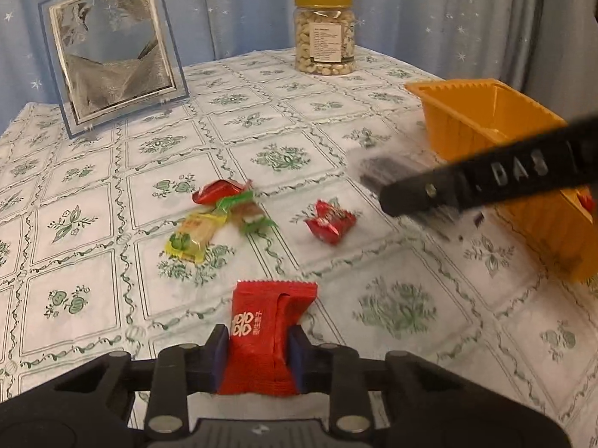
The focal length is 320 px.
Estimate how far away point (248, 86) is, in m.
0.428
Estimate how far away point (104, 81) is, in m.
0.342
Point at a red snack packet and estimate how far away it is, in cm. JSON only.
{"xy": [264, 307], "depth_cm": 14.5}
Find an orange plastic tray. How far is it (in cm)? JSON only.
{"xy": [465, 101], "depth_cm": 28.8}
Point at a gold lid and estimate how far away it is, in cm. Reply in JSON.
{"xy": [302, 0], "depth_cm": 37.6}
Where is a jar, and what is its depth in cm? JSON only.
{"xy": [324, 18], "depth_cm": 38.5}
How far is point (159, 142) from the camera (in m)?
0.325
